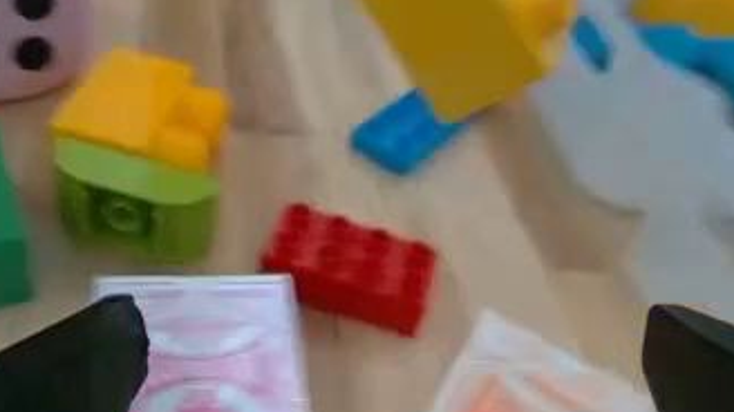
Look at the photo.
1. Hey, quick one: is the blue block at x=399, y=137 or the small yellow block at x=135, y=110 farther from the gripper's fingertips?
blue block
2. Please determine whether the red block at x=359, y=269 exceeds 6 centimetres in straight-line distance from the gripper's fingertips. True or false?
True
